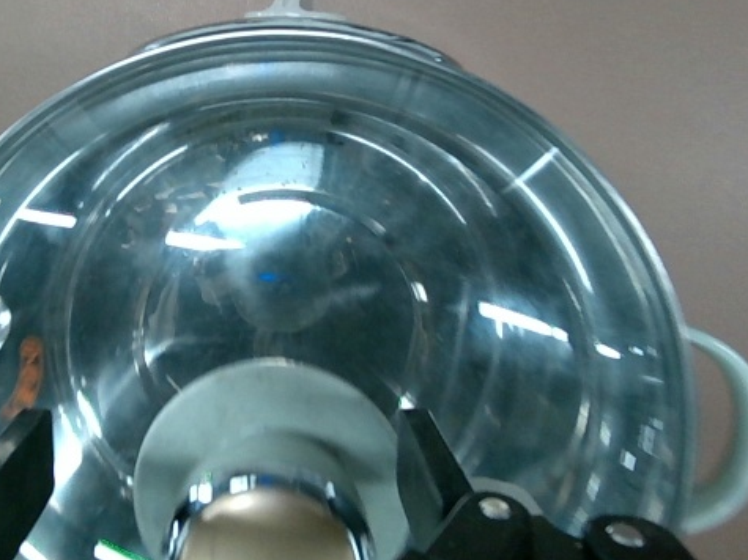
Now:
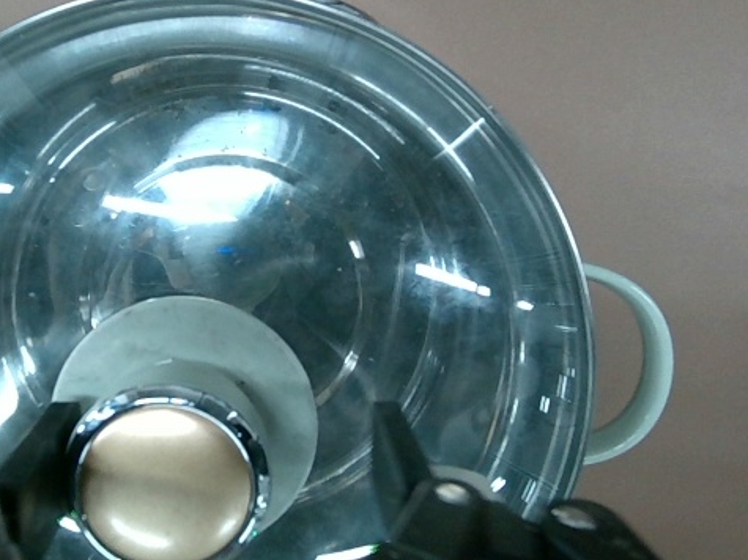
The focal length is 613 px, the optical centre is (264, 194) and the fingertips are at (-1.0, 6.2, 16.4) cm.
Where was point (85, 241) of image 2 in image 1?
[141, 273]
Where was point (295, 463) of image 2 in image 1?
[391, 528]
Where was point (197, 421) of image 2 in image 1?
[296, 499]
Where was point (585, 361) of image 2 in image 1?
[682, 414]
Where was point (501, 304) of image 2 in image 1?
[577, 348]
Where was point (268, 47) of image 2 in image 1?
[334, 88]
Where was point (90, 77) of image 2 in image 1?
[158, 119]
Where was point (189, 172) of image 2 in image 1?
[248, 205]
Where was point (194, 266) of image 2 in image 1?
[248, 299]
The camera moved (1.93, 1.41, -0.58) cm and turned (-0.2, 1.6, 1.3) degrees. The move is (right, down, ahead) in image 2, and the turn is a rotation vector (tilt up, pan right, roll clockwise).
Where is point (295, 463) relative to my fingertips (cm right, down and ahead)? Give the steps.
Match in image 1: (391, 528)
Lens distortion: small
With the camera's turn undone = (391, 528) rotated by (0.2, -1.6, -1.3) degrees = (380, 521)
Disparity in x = 380 − 295 = 85 px
Pixels from centre = 380 − 264 = 116 px
Depth = (focal length × move right − pixels from centre × move ahead) / disparity = (613 × 1.93 − 116 × (-0.58)) / 85 = (1183.09 − (-67.28)) / 85 = 1250.37 / 85 = 14.7 cm
Right of the camera = (x − centre x) × depth / focal length = (295 − 264) × 14.7 / 613 = 0.7 cm
Down from the camera = (y − centre y) × depth / focal length = (463 − 194) × 14.7 / 613 = 6.5 cm
From the fingertips = (right, down, depth) − fingertips = (0.7, 6.5, 14.7) − (-1.0, 6.2, 16.4) = (1.7, 0.3, -1.7) cm
Between the fingers? yes
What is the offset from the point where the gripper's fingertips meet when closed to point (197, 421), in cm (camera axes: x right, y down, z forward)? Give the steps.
Match in image 1: (296, 499)
Lens distortion: small
With the camera's turn undone = (296, 499) rotated by (0.2, -1.6, -1.3) degrees = (286, 495)
Disparity in x = 286 − 197 = 89 px
Pixels from centre = 286 − 264 = 22 px
Depth = (focal length × move right − pixels from centre × move ahead) / disparity = (613 × 1.93 − 22 × (-0.58)) / 89 = (1183.09 − (-12.76)) / 89 = 1195.85 / 89 = 13.4 cm
Right of the camera = (x − centre x) × depth / focal length = (197 − 264) × 13.4 / 613 = -1.5 cm
Down from the camera = (y − centre y) × depth / focal length = (421 − 194) × 13.4 / 613 = 5.0 cm
From the fingertips = (right, down, depth) − fingertips = (-1.5, 5.0, 13.4) − (-1.0, 6.2, 16.4) = (-0.5, -1.2, -3.0) cm
Between the fingers? maybe
